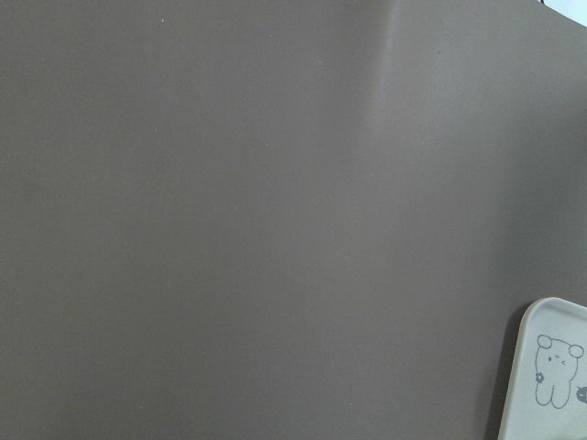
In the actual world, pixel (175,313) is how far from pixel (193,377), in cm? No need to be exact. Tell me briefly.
Around 5 cm.
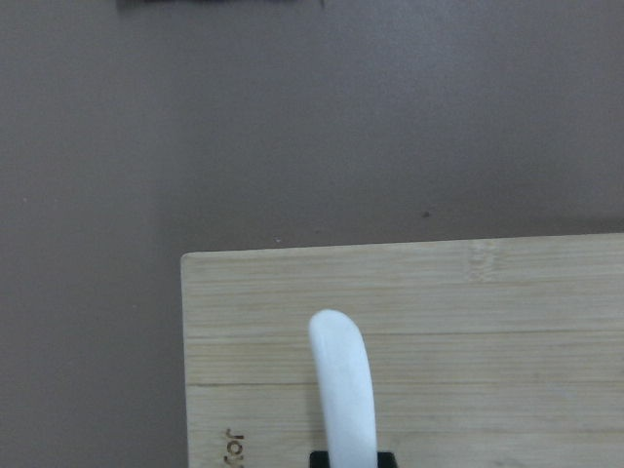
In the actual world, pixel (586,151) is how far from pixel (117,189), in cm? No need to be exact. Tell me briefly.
Around 24 cm.
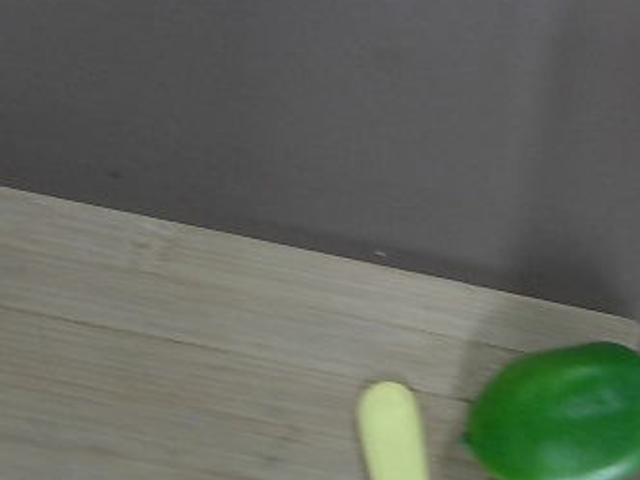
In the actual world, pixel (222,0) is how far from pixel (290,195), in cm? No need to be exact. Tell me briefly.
Around 8 cm.
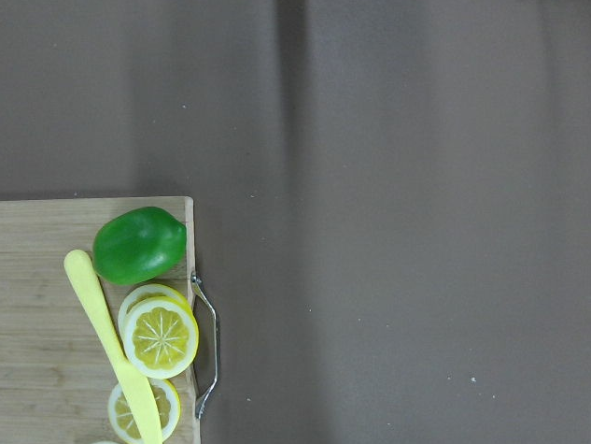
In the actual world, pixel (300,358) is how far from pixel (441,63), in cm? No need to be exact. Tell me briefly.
Around 26 cm.
